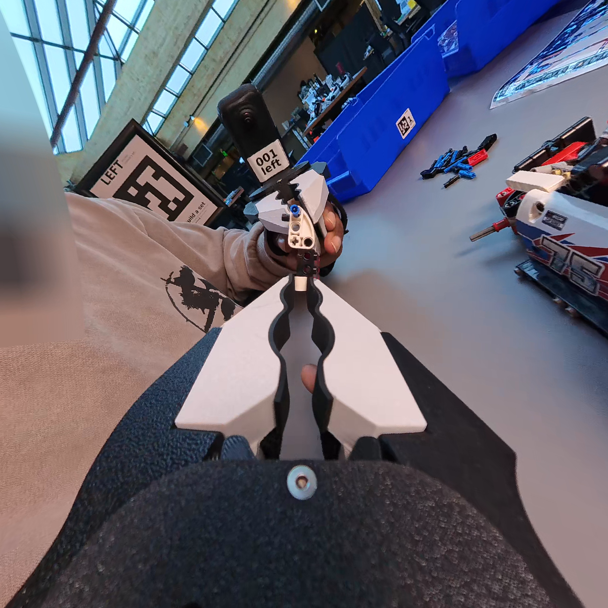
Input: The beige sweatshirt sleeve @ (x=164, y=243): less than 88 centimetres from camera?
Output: yes
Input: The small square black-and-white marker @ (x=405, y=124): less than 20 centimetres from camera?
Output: no
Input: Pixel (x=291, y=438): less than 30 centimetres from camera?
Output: yes
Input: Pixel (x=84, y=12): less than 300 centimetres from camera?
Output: no
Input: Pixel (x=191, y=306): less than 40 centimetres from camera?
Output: yes
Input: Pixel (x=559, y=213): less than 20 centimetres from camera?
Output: yes
